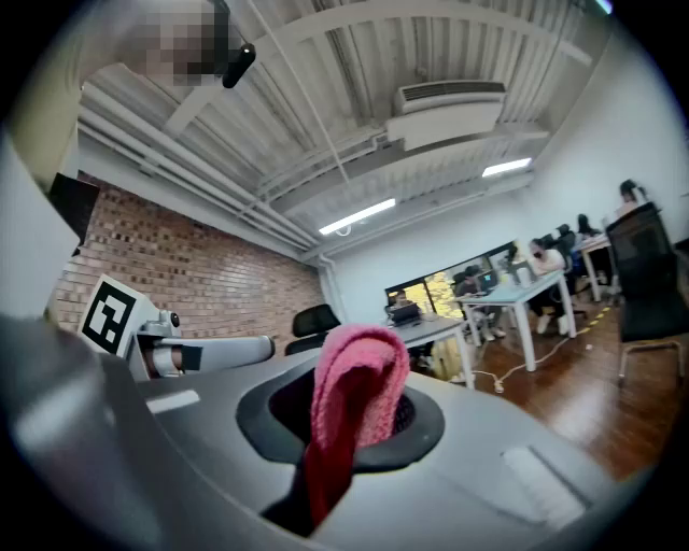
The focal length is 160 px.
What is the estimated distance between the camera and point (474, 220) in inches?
117.58

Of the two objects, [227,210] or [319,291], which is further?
[319,291]

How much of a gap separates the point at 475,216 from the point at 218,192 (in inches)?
178.75

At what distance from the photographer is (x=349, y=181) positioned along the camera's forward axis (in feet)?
6.453

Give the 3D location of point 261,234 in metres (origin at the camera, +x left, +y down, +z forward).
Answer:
(1.235, -0.550, 2.201)

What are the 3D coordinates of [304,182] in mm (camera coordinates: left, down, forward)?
(548, -1190, 1978)

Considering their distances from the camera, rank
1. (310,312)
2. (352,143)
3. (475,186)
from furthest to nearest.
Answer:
(475,186) → (352,143) → (310,312)

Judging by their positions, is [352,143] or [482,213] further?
[482,213]

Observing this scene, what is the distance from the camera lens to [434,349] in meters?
2.164

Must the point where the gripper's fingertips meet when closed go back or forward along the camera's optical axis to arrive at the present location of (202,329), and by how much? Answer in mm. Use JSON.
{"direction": "forward", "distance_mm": 958}

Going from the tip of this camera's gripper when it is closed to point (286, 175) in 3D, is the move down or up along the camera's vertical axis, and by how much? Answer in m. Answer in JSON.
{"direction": "up", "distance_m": 1.149}

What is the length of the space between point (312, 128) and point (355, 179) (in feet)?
2.710

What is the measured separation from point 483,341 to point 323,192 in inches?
127.24

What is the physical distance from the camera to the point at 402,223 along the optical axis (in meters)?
3.011

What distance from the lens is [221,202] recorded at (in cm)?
149.9

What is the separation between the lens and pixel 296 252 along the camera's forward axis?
3.074m

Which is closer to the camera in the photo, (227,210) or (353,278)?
(227,210)

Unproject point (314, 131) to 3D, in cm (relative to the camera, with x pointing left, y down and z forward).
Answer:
(32.3, -149.1, 140.5)

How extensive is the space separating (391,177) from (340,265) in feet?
6.913

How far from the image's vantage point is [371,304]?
11.201 feet

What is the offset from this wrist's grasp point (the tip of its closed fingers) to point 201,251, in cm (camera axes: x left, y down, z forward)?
(137.2, -24.7, 115.4)

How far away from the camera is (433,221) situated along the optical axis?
10.697 ft

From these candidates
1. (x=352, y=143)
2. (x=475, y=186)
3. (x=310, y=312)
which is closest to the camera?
(x=310, y=312)

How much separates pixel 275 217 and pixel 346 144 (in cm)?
133.3

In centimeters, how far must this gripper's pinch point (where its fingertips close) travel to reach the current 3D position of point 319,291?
342.7

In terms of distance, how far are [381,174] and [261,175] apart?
1.615 meters

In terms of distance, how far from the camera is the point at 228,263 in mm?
1542
